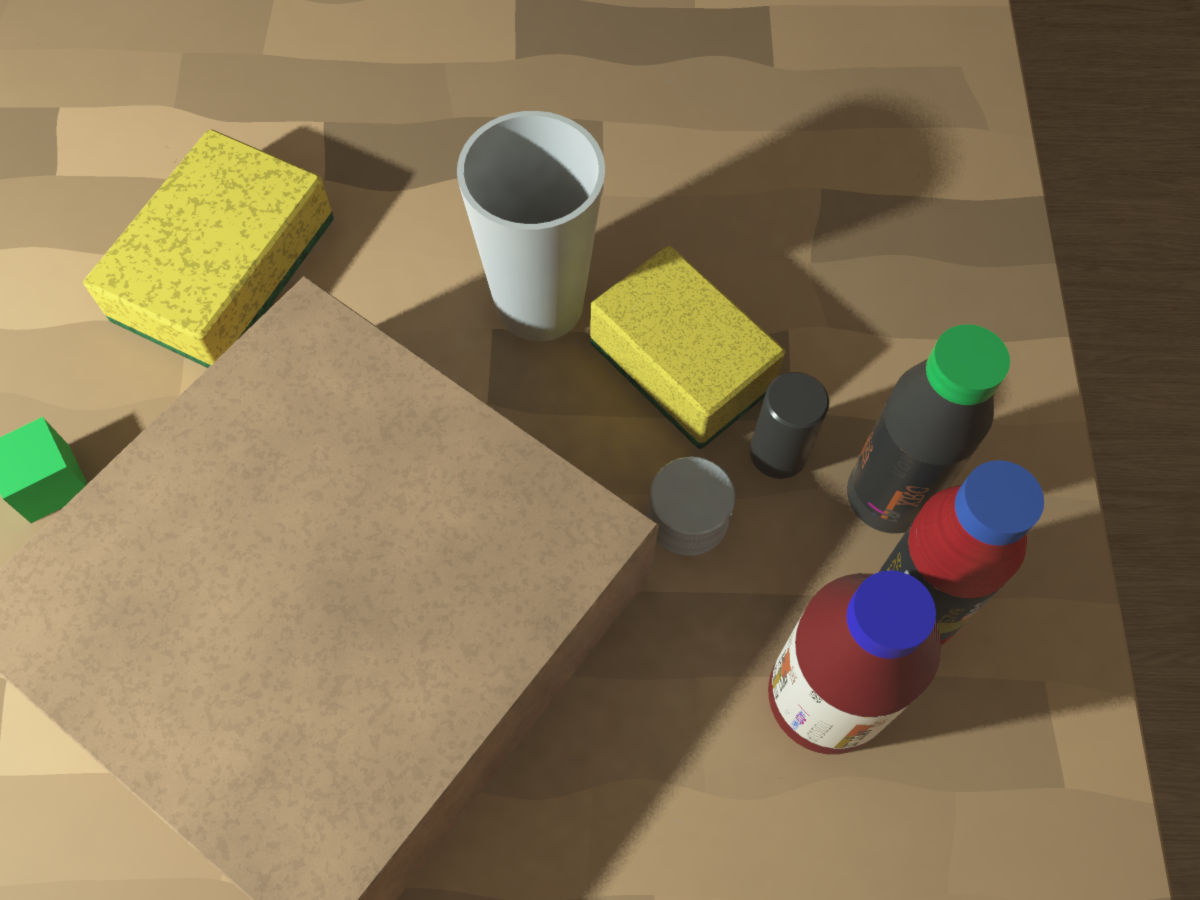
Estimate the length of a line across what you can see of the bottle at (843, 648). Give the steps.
Physical span ≈ 5.3 cm
Endpoints: (805, 610), (903, 708)
Span in pixels = sqrt((903 - 805)^2 + (708 - 610)^2) = 139 px
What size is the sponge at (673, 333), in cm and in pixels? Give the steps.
Physical span ≈ 9.3 cm
Endpoints: (620, 281), (750, 408)
Span in pixels = sqrt((750 - 620)^2 + (408 - 281)^2) = 182 px
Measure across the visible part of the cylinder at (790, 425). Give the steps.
Physical span ≈ 2.8 cm
Endpoints: (759, 415), (817, 434)
Span in pixels = sqrt((817 - 759)^2 + (434 - 415)^2) = 61 px
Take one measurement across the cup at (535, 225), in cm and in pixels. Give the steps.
Physical span ≈ 6.2 cm
Endpoints: (476, 243), (599, 206)
Span in pixels = sqrt((599 - 476)^2 + (243 - 206)^2) = 128 px
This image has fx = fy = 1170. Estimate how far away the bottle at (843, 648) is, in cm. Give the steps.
Depth = focal length * physical span / span in pixels = 1170 * 5.3 / 139 = 44.6 cm
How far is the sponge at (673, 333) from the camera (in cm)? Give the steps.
Depth = focal length * physical span / span in pixels = 1170 * 9.3 / 182 = 59.8 cm
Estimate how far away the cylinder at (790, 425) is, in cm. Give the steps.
Depth = focal length * physical span / span in pixels = 1170 * 2.8 / 61 = 53.7 cm
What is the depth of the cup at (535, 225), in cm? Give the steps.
Depth = focal length * physical span / span in pixels = 1170 * 6.2 / 128 = 56.7 cm
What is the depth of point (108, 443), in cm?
59.9
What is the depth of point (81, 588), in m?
0.495
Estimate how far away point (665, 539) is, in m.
0.567
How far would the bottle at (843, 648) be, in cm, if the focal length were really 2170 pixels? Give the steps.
Depth = focal length * physical span / span in pixels = 2170 * 5.3 / 139 = 82.7 cm
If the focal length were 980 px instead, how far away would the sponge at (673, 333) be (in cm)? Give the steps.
Depth = focal length * physical span / span in pixels = 980 * 9.3 / 182 = 50.1 cm
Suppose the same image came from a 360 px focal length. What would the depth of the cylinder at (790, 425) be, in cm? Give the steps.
Depth = focal length * physical span / span in pixels = 360 * 2.8 / 61 = 16.5 cm
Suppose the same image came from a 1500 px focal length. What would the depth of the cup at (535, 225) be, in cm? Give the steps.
Depth = focal length * physical span / span in pixels = 1500 * 6.2 / 128 = 72.7 cm
